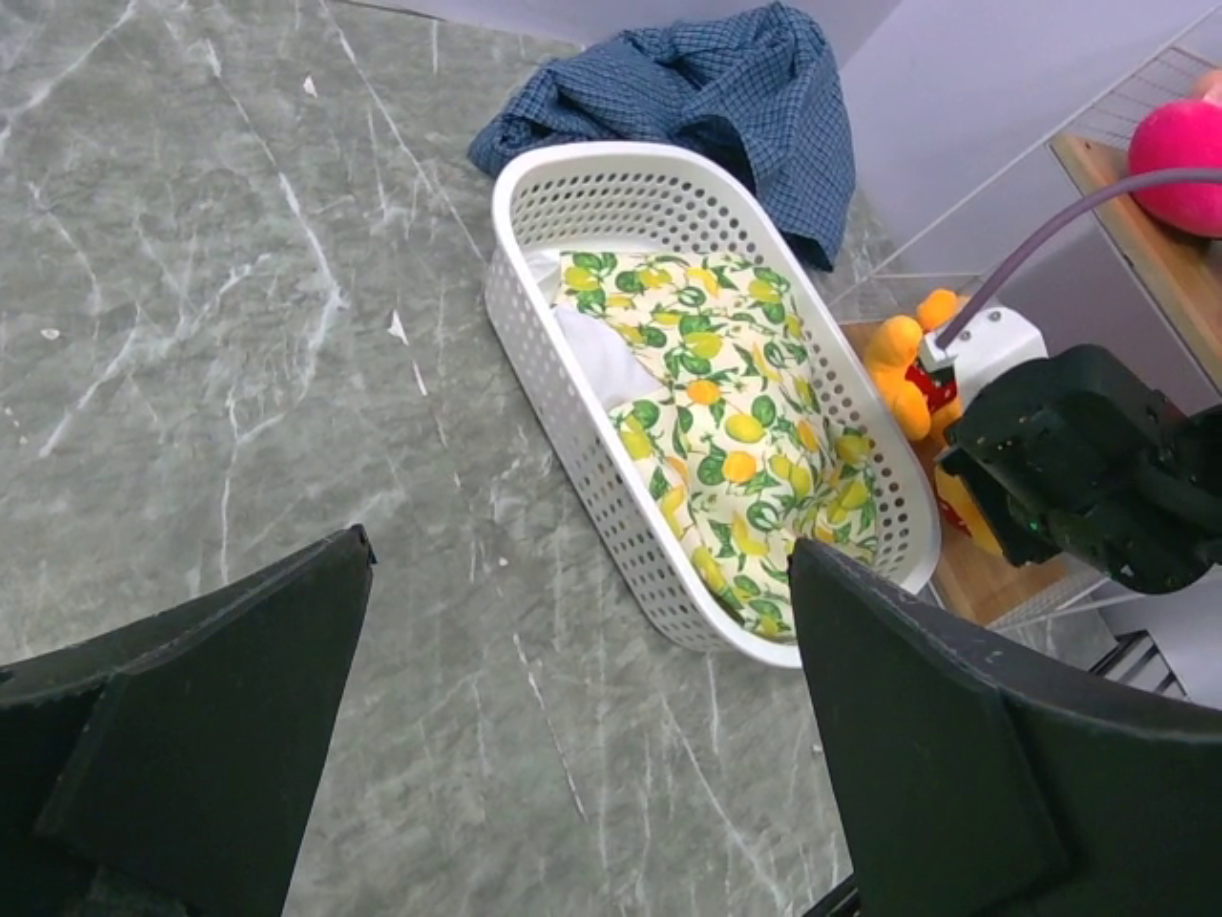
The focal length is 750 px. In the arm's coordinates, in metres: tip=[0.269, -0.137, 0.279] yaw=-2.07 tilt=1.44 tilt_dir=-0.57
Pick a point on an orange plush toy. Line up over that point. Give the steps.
Orange plush toy: at (923, 400)
Spot straight below the gripper: (327, 750)
Error right in the image ≈ 0.320 m
Error up in the image ≈ 0.235 m
Image right, in the arm's axes = (cos(yaw), sin(yaw)) = (cos(-2.07), sin(-2.07)) = (-0.479, -0.878)
Image up, in the arm's axes = (-sin(yaw), cos(yaw)) = (0.878, -0.479)
Move = error right × image right + error up × image up = 0.320 × (-0.479, -0.878) + 0.235 × (0.878, -0.479) = (0.053, -0.394) m
New position = tip + move = (0.269, -0.137) + (0.053, -0.394) = (0.322, -0.531) m
Length of the move = √(0.053² + (-0.394)²) = 0.398 m
Lined up before moving (within 0.02 m)? 0.398 ≥ 0.02, so no
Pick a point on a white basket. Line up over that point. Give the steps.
White basket: at (583, 195)
Spot straight below the gripper: (327, 750)
Error right in the image ≈ 0.088 m
Error up in the image ≈ 0.362 m
Image right, in the arm's axes = (cos(yaw), sin(yaw)) = (cos(-2.07), sin(-2.07)) = (-0.479, -0.878)
Image up, in the arm's axes = (-sin(yaw), cos(yaw)) = (0.878, -0.479)
Move = error right × image right + error up × image up = 0.088 × (-0.479, -0.878) + 0.362 × (0.878, -0.479) = (0.276, -0.251) m
New position = tip + move = (0.269, -0.137) + (0.276, -0.251) = (0.545, -0.388) m
Length of the move = √(0.276² + (-0.251)²) = 0.373 m
Lined up before moving (within 0.02 m)? 0.373 ≥ 0.02, so no
